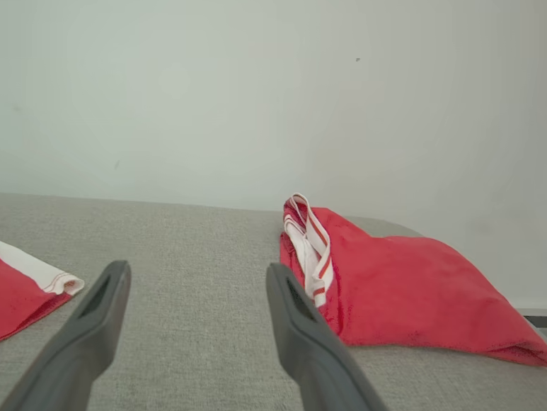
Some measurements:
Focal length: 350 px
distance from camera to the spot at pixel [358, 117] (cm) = 63.9
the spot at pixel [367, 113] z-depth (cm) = 64.0
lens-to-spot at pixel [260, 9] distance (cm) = 54.9
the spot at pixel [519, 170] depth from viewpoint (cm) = 74.6
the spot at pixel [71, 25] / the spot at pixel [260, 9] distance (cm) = 28.0
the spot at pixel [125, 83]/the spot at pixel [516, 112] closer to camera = spot at pixel [125, 83]
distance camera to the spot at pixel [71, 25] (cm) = 49.5
